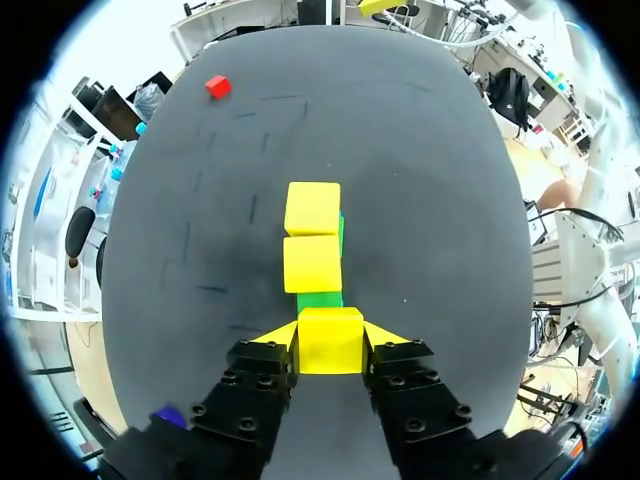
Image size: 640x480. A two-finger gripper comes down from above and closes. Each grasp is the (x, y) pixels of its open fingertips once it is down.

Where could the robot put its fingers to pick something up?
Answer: [[277, 245], [352, 242]]

